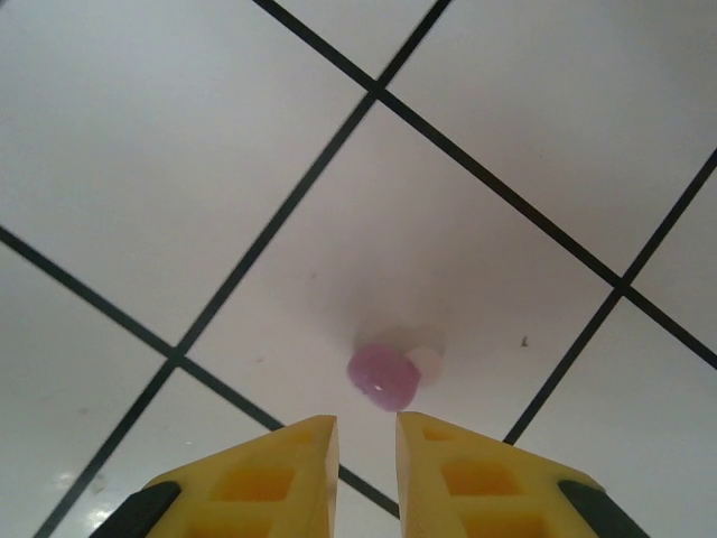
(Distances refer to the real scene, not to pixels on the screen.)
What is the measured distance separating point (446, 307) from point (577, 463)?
0.068 meters

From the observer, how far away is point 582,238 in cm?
14.0

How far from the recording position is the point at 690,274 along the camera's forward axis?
143 millimetres

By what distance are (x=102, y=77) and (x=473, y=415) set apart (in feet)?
0.493

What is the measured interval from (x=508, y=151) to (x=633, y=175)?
0.139ft

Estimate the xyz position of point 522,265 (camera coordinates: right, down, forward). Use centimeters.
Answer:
(5.2, -0.3, 13.9)

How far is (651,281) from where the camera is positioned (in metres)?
0.142

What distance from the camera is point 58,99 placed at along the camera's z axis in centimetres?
12.6

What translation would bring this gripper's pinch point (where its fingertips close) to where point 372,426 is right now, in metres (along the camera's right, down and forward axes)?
(0.002, 0.013, 0.044)

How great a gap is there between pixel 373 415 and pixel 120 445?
7.6cm

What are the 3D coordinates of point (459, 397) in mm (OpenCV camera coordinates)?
(32, 39, 139)

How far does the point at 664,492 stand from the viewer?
0.146 metres

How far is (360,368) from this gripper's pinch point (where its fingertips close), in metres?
0.038

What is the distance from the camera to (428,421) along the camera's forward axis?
84 millimetres

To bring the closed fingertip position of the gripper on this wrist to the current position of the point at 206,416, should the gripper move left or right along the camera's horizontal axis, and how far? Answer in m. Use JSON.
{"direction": "left", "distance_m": 0.048}

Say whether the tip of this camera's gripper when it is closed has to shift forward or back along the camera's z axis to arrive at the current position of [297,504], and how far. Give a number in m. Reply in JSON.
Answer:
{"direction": "back", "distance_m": 0.035}

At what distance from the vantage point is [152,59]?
127mm

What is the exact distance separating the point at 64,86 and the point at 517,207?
13.9cm

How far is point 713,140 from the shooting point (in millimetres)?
142

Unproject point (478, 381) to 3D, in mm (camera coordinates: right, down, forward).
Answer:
(38, 34, 139)

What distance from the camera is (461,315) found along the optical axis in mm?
138

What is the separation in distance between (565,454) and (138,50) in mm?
180
